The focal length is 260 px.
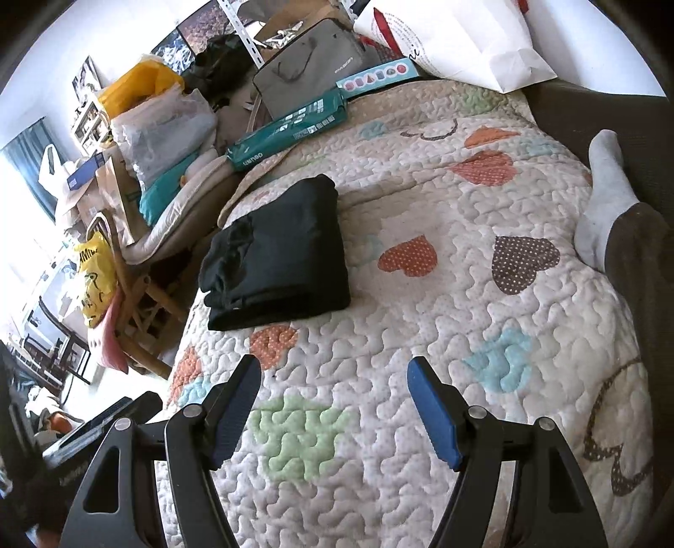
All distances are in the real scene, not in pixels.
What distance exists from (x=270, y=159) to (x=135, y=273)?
0.676 m

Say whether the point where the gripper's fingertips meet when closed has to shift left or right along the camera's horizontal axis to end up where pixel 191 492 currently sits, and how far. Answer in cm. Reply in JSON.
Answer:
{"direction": "left", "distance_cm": 3.5}

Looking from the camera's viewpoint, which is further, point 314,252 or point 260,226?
point 260,226

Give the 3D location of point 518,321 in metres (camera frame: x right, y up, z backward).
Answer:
(0.149, -0.024, -0.170)

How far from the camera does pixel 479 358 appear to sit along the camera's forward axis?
17.0 cm

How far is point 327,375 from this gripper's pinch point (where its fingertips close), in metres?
0.094

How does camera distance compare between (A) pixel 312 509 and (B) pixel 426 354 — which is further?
(B) pixel 426 354

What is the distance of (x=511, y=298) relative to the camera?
18.3 cm

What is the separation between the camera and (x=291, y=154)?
0.552 m

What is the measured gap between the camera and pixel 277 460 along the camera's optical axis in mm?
175

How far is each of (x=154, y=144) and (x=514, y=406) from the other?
1.009m

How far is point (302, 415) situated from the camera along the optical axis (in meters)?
0.198

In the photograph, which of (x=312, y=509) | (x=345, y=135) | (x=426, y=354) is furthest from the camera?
(x=345, y=135)

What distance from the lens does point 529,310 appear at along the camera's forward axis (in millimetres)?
169

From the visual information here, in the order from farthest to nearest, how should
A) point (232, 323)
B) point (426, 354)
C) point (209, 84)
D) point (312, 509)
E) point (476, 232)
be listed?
point (209, 84)
point (232, 323)
point (476, 232)
point (426, 354)
point (312, 509)

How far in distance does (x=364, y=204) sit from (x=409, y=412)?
27.5cm

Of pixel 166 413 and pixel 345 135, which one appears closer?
pixel 166 413

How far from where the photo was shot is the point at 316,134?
0.517m

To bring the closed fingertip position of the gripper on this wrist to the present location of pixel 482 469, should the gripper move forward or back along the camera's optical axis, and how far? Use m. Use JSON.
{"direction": "back", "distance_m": 0.082}

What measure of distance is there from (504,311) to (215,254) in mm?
337

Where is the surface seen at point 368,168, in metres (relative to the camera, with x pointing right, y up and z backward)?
(0.058, 0.203, -0.396)

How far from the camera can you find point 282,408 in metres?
0.208

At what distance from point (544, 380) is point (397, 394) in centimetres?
11.5

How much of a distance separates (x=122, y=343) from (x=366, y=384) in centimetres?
88.3

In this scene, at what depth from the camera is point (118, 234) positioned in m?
0.675

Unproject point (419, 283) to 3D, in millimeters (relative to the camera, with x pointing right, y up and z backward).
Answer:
(82, 7, -237)

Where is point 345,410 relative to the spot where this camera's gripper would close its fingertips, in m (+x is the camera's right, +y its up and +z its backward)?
(0.008, -0.057, -0.059)
